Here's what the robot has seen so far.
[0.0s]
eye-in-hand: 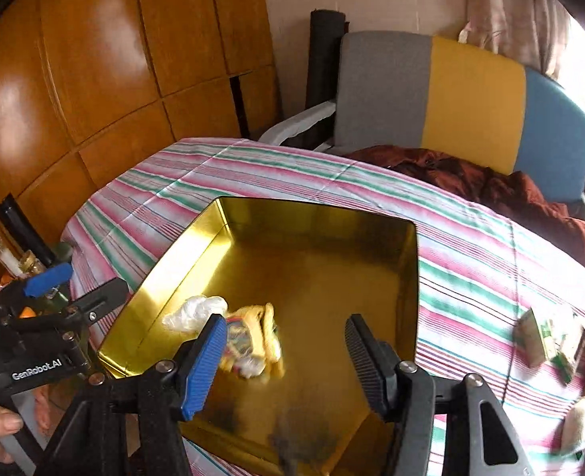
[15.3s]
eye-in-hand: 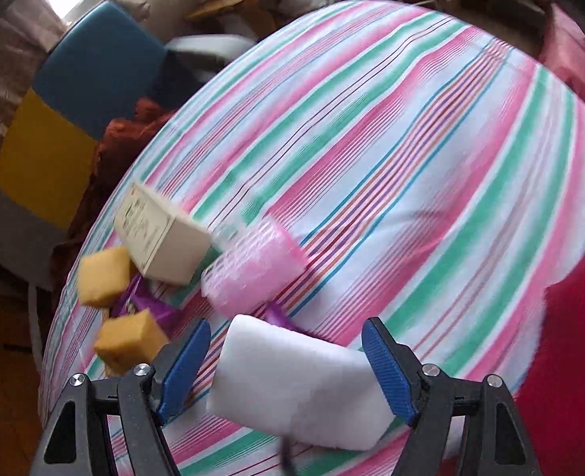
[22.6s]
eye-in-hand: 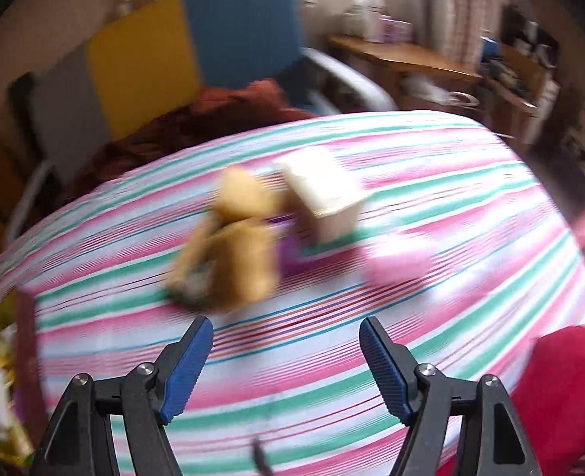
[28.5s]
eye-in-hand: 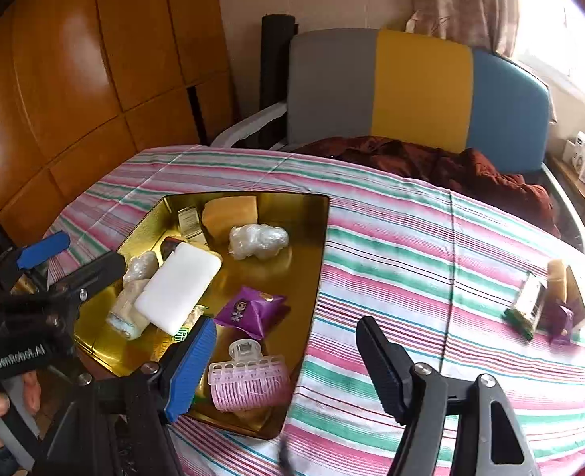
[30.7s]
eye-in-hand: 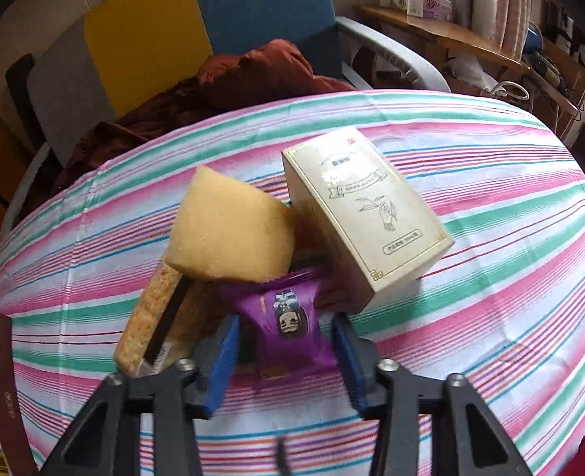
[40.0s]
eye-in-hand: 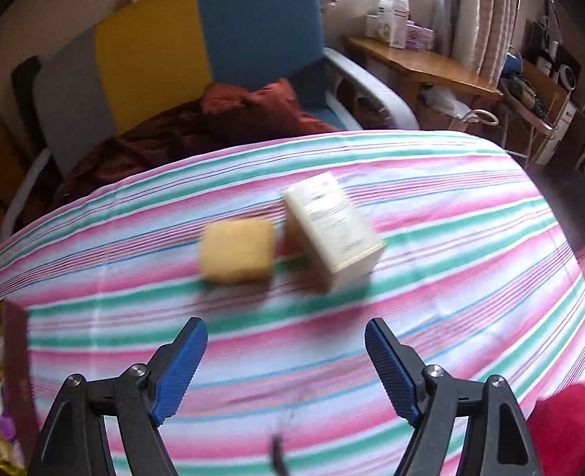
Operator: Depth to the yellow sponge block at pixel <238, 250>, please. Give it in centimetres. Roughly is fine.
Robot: 21cm.
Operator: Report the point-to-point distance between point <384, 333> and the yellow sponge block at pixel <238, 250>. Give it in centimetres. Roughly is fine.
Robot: 15cm.
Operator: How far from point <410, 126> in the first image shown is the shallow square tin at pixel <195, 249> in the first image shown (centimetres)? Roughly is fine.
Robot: 85cm.
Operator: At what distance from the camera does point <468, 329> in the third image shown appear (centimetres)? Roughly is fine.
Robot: 18cm.
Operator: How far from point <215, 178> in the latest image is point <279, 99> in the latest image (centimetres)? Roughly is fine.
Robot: 17cm.
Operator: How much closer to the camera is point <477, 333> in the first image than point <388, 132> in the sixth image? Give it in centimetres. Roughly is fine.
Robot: 16cm.
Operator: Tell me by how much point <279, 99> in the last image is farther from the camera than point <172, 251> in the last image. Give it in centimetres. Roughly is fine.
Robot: 10cm.
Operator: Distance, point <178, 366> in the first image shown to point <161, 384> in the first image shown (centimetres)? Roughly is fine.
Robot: 1cm.
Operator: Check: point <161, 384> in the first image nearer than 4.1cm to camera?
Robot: No.
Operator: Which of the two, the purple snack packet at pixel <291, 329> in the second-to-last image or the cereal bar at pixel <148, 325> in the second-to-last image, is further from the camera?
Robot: The cereal bar.
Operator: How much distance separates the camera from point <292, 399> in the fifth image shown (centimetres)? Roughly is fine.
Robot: 11cm.
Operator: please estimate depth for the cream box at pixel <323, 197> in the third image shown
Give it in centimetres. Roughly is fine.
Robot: 22cm.
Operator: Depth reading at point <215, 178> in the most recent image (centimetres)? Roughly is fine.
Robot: 31cm.
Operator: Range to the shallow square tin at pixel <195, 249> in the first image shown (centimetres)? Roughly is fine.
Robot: 32cm.
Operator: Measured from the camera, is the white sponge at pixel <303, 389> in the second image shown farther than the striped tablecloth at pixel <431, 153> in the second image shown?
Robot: No.
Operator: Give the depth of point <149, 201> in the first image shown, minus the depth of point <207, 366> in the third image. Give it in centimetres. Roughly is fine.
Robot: 29cm.
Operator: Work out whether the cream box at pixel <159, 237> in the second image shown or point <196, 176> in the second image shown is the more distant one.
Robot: Point <196, 176> in the second image shown.
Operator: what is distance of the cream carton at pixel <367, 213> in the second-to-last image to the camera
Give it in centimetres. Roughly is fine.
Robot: 11cm.
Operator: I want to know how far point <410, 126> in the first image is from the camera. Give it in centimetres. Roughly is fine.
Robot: 78cm.
